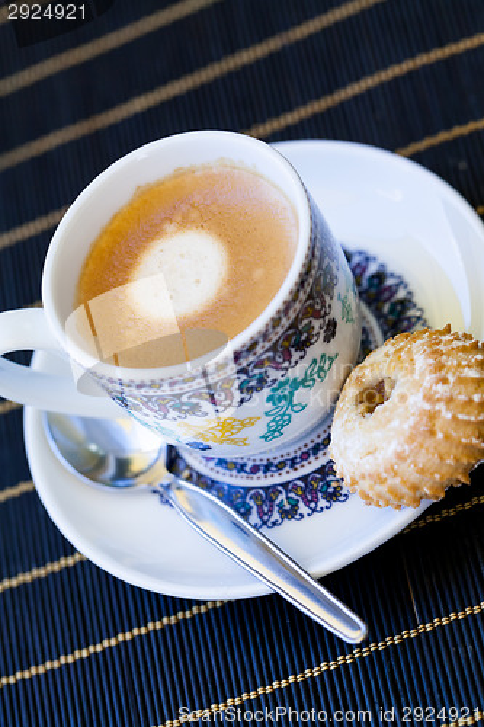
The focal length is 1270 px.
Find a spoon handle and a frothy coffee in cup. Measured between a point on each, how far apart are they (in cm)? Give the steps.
Spoon handle: at (262, 557), depth ~ 36.6 cm
Frothy coffee in cup: at (186, 266), depth ~ 36.9 cm
Gap in the image plane ~ 8.7 cm
Depth gap = 36.9 - 36.6 = 0.3 cm
Distance = sqrt(gap in the image plane**2 + depth gap**2) = sqrt(8.7**2 + 0.3**2) = 8.7 cm
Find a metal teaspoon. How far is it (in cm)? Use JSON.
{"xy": [195, 505], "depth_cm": 38.6}
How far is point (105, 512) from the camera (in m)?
0.40
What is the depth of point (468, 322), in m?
0.38
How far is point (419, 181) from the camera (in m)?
0.40
